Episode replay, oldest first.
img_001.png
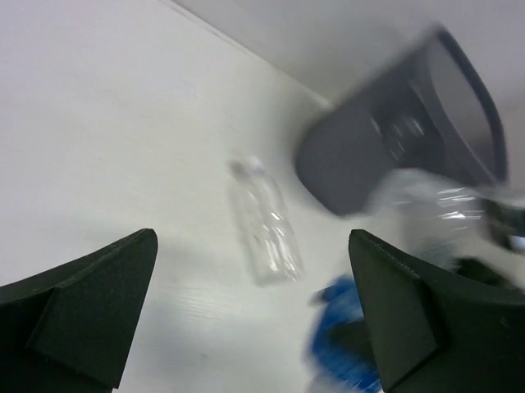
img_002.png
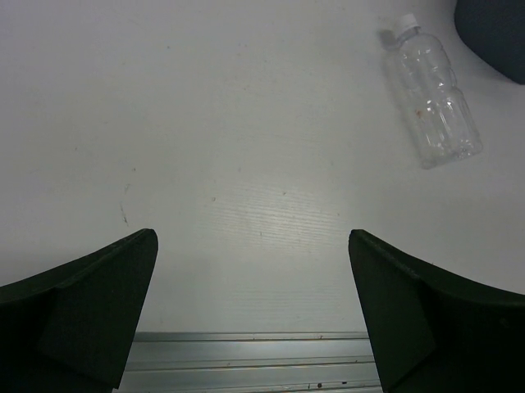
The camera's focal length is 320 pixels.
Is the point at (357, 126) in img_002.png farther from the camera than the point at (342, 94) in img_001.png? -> No
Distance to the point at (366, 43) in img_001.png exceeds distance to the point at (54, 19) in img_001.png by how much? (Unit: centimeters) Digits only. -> 21.1
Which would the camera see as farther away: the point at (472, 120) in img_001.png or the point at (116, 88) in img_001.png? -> point at (472, 120) in img_001.png
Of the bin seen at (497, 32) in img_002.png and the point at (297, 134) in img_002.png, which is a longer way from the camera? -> bin seen at (497, 32) in img_002.png
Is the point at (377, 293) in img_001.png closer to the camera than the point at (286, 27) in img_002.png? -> Yes
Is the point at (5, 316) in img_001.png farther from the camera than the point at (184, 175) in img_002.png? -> No
